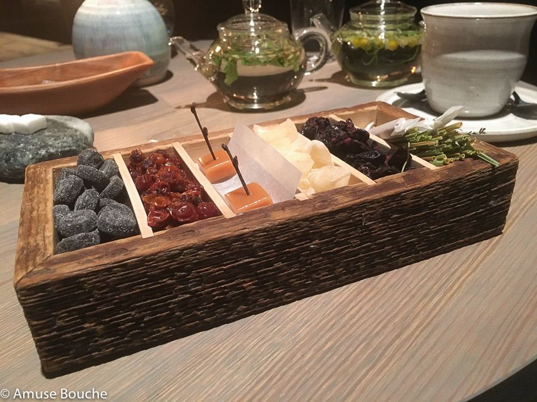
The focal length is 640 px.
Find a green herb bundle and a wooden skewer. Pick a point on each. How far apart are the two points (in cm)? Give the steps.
Green herb bundle: at (442, 145), depth ≈ 42.3 cm
Wooden skewer: at (236, 168), depth ≈ 38.8 cm
Gap in the image plane ≈ 13.6 cm
Depth gap = 42.3 - 38.8 = 3.5 cm
Straight-line distance = √(gap in the image plane² + depth gap²) = √(13.6² + 3.5²) = 14.0 cm
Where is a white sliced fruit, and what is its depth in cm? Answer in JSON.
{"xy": [329, 178], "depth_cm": 39.8}
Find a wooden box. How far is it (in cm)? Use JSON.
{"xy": [243, 252], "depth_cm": 34.6}
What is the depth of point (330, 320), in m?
0.364
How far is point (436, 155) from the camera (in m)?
0.421
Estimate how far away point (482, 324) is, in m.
0.356
